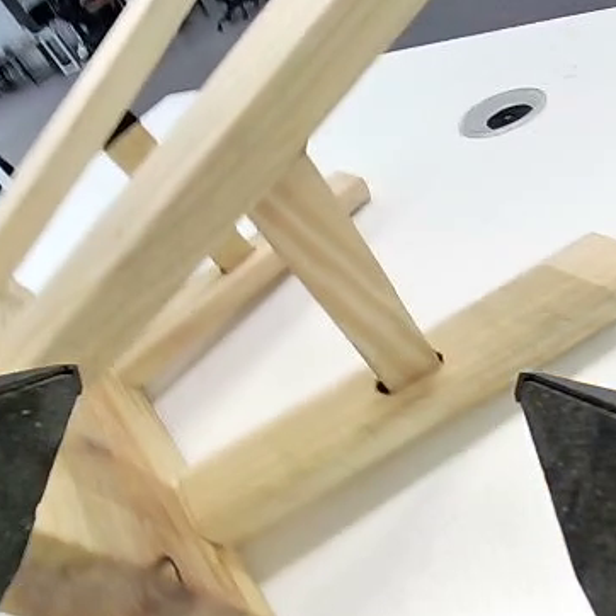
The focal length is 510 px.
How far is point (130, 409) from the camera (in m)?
0.278
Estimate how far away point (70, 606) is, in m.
0.138
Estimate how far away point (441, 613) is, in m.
0.170
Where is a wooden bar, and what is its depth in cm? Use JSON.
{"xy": [310, 232], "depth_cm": 16.4}
